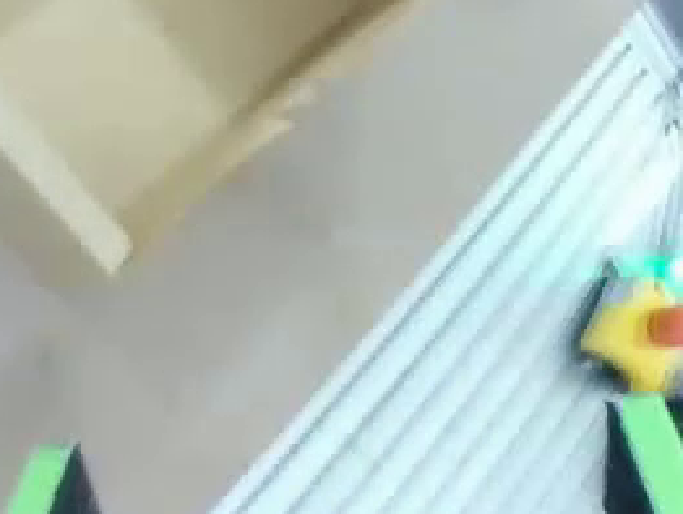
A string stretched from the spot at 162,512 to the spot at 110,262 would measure 0.155 metres.
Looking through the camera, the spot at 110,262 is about 0.350 metres away.
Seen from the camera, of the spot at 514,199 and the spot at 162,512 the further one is the spot at 514,199.
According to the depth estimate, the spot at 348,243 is 0.512 metres from the camera.
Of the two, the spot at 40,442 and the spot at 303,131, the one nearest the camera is the spot at 40,442.
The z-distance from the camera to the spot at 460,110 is 0.562 metres.
